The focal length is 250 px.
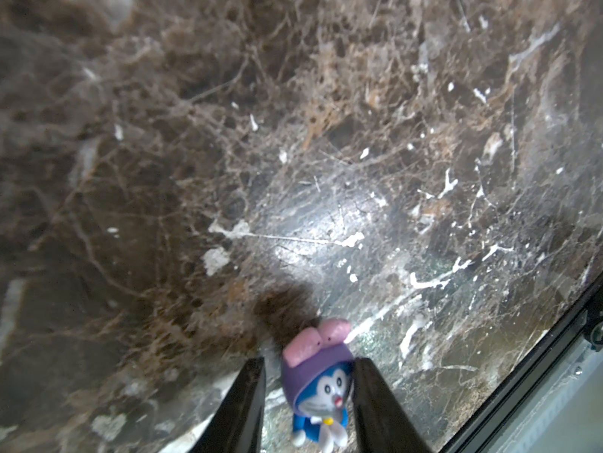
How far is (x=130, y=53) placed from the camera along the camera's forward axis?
2.62 inches

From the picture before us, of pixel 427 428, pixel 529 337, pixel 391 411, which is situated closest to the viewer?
pixel 391 411

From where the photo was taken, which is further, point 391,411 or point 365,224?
point 365,224

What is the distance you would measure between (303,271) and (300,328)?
0.081 ft

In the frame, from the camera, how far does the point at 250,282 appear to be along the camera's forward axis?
9.5 cm

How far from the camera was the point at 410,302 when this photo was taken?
134 millimetres

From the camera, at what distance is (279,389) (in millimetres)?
113

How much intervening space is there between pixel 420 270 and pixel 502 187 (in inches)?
2.74

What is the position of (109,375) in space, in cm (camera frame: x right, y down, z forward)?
(-6.2, 4.5, 8.3)

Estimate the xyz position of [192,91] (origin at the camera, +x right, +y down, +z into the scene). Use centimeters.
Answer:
(-3.1, -3.6, 7.4)

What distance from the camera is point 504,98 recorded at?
0.13 metres

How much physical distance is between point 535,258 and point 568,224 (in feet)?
0.14

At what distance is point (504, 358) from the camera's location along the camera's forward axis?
0.647 feet

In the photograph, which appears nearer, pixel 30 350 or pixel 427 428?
pixel 30 350

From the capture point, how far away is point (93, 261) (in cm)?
7.4

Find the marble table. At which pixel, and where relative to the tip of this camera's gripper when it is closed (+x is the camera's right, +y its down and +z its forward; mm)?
[302,157], offset (-2, -74, -4)

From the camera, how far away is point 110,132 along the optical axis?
6.9 cm

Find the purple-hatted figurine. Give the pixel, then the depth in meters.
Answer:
(321,392), 0.086 meters

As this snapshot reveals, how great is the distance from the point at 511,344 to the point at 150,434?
9.66 inches
